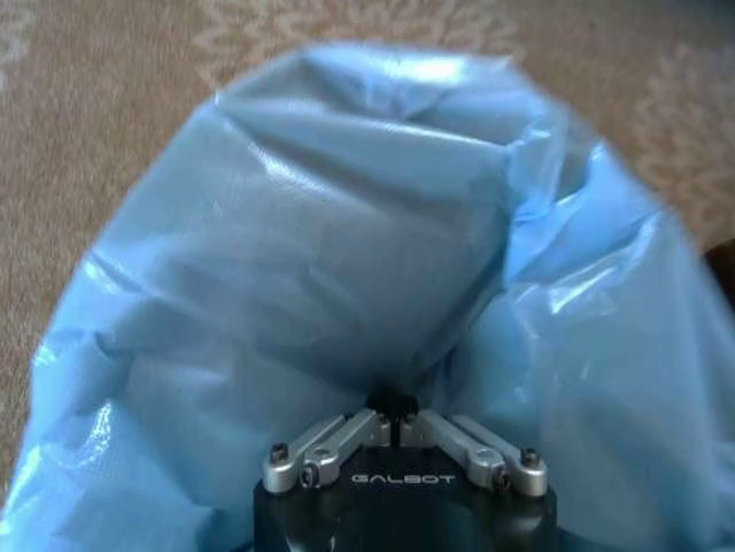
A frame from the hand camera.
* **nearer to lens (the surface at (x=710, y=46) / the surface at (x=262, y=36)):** surface at (x=262, y=36)
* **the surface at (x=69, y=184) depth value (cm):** 37.5
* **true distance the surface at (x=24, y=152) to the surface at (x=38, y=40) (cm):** 11.1
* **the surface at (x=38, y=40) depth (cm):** 41.4
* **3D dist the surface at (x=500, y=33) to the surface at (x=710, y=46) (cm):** 38.3
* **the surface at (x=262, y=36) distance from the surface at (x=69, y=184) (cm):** 25.0
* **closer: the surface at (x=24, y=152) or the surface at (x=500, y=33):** surface at (x=24, y=152)
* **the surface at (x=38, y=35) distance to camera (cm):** 41.6
